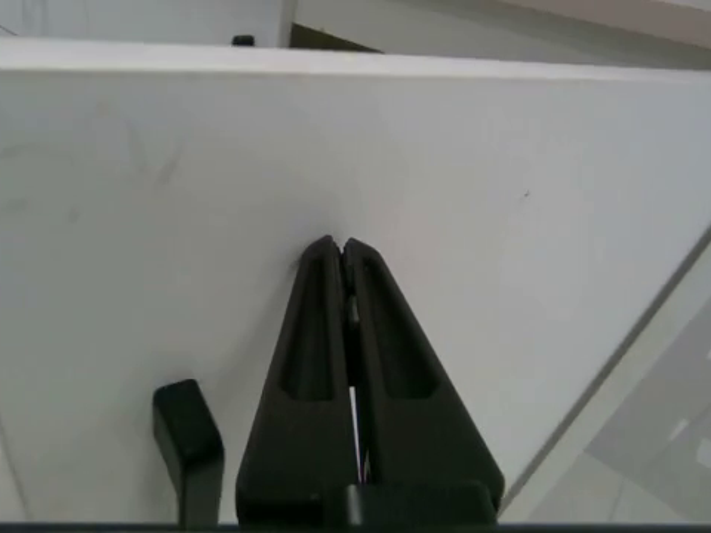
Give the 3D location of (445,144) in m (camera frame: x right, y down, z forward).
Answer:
(0.023, -0.032, 0.129)

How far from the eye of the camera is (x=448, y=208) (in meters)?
0.14

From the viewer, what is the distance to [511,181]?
0.502ft

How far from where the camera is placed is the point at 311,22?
1.487 ft

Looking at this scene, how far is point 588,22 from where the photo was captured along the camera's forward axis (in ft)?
1.07

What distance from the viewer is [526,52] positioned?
1.178ft

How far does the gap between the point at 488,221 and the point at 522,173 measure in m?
0.02

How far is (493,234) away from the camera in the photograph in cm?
16.4

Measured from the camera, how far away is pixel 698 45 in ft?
0.97

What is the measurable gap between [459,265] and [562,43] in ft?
0.85

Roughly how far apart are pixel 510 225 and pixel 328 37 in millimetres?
357

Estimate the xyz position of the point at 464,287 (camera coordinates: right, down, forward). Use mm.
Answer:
(38, 7, 174)

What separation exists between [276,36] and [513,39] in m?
0.24

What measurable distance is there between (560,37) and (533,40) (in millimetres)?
18

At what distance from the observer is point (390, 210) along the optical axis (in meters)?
0.13

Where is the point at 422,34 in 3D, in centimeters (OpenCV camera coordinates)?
(5.4, -19.0, 39.8)

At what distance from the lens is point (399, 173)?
0.12 m
